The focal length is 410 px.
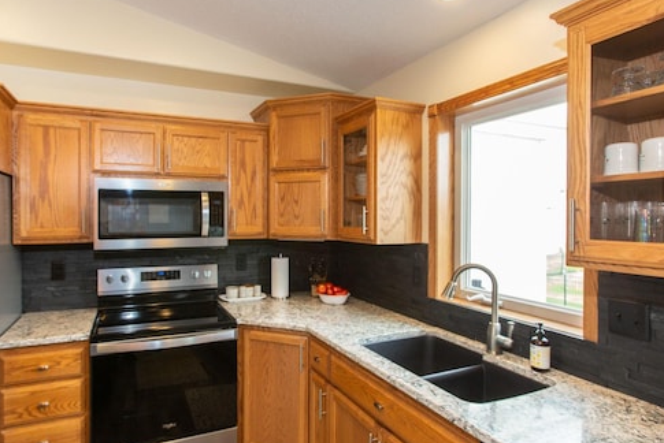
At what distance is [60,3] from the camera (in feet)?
7.21

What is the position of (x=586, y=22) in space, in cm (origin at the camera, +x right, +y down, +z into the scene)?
(74, -58, 129)

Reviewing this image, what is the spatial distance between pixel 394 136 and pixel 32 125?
78.5 inches

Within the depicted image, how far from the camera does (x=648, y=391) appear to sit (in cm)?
137

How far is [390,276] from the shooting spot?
261cm

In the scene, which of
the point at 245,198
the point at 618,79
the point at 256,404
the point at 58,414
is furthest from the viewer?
the point at 245,198

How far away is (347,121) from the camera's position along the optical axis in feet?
8.25

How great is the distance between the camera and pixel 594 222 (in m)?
1.28

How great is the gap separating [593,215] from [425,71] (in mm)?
1411

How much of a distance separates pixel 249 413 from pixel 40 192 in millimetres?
1721

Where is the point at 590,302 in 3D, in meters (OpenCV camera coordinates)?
(0.93, 0.30, 1.54)

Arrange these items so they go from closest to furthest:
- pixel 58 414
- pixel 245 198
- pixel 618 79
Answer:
pixel 618 79
pixel 58 414
pixel 245 198

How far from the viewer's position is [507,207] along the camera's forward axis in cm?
214

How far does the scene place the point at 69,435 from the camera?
194 cm

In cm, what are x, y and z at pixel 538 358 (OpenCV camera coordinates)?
(78, 53, 161)

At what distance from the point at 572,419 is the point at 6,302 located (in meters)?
2.51

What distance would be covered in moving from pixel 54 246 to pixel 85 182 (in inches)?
19.7

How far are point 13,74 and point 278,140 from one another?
1628 mm

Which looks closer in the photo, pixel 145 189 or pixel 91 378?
pixel 91 378

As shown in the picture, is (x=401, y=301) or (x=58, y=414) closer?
(x=58, y=414)

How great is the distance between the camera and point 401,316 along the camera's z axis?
2.46 m

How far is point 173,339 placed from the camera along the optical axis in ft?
6.89
